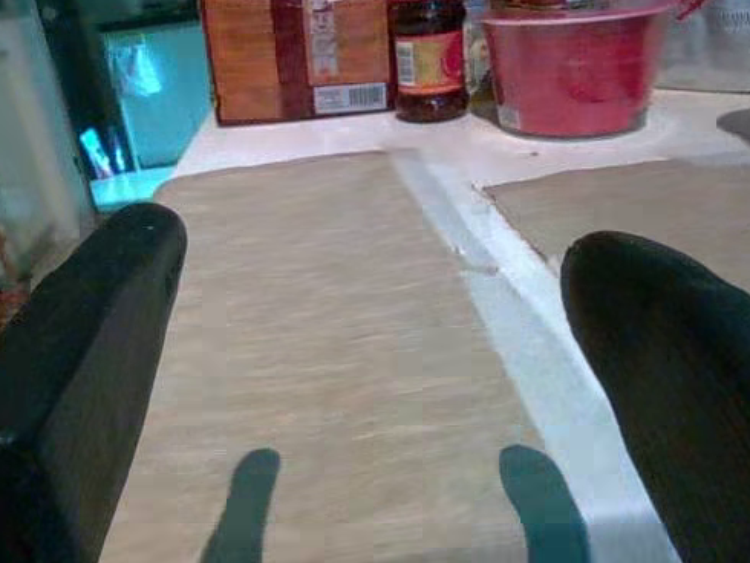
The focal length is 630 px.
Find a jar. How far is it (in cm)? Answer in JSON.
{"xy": [427, 9], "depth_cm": 47.6}
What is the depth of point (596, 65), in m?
0.397
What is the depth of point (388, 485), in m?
0.169
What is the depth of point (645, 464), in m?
0.083
